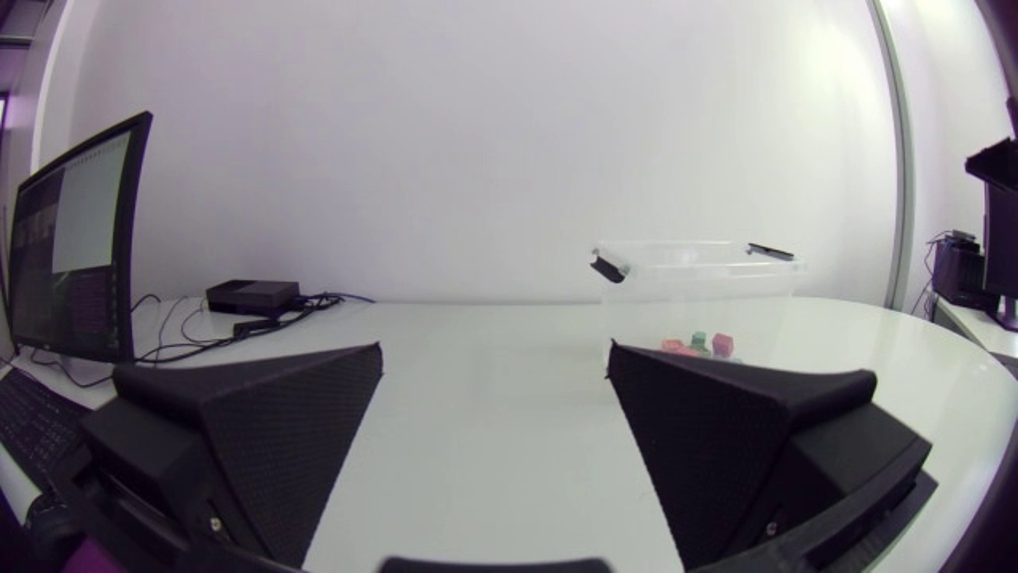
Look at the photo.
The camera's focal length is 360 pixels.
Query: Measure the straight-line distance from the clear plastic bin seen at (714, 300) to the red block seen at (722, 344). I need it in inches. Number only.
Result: 2.6
